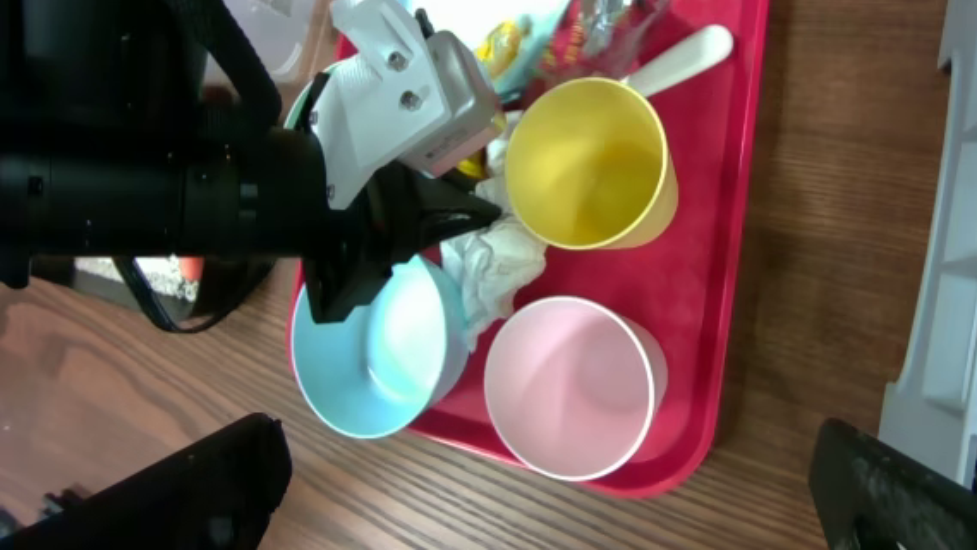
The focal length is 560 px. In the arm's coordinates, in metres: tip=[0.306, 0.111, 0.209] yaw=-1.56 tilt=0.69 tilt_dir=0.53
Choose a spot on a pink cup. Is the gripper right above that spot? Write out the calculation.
Pink cup: at (574, 366)
Where the gripper would land: (700, 366)
Gap right in the picture ~ -0.068 m
Gap up in the picture ~ -0.001 m
Picture right, in the arm's axes = (cos(yaw), sin(yaw)) = (cos(-1.56), sin(-1.56)) = (0.011, -1.000)
Picture up, in the arm's axes = (-sin(yaw), cos(yaw)) = (1.000, 0.011)
Move = gap right * picture right + gap up * picture up = -0.068 * (0.011, -1.000) + (-0.001) * (1.000, 0.011) = (-0.002, 0.068) m
Goal = tip + move = (0.306, 0.111) + (-0.002, 0.068) = (0.304, 0.179) m
Distance to move = sqrt((-0.002)**2 + 0.068**2) = 0.068 m
Lined up (within 0.02 m)? 0.068 >= 0.02, so no
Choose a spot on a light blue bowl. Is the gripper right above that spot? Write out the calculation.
Light blue bowl: at (380, 363)
Where the gripper would land: (700, 366)
Gap right in the picture ~ -0.215 m
Gap up in the picture ~ -0.006 m
Picture right, in the arm's axes = (cos(yaw), sin(yaw)) = (cos(-1.56), sin(-1.56)) = (0.011, -1.000)
Picture up, in the arm's axes = (-sin(yaw), cos(yaw)) = (1.000, 0.011)
Move = gap right * picture right + gap up * picture up = -0.215 * (0.011, -1.000) + (-0.006) * (1.000, 0.011) = (-0.008, 0.215) m
Goal = tip + move = (0.306, 0.111) + (-0.008, 0.215) = (0.298, 0.326) m
Distance to move = sqrt((-0.008)**2 + 0.215**2) = 0.215 m
Lined up (within 0.02 m)? 0.215 >= 0.02, so no
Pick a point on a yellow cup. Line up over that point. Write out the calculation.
Yellow cup: at (593, 188)
Where the gripper would land: (700, 366)
Gap right in the picture ~ -0.055 m
Gap up in the picture ~ 0.098 m
Picture right, in the arm's axes = (cos(yaw), sin(yaw)) = (cos(-1.56), sin(-1.56)) = (0.011, -1.000)
Picture up, in the arm's axes = (-sin(yaw), cos(yaw)) = (1.000, 0.011)
Move = gap right * picture right + gap up * picture up = -0.055 * (0.011, -1.000) + 0.098 * (1.000, 0.011) = (0.097, 0.056) m
Goal = tip + move = (0.306, 0.111) + (0.097, 0.056) = (0.403, 0.167) m
Distance to move = sqrt(0.097**2 + 0.056**2) = 0.112 m
Already lined up (within 0.02 m)? 0.112 >= 0.02, so no
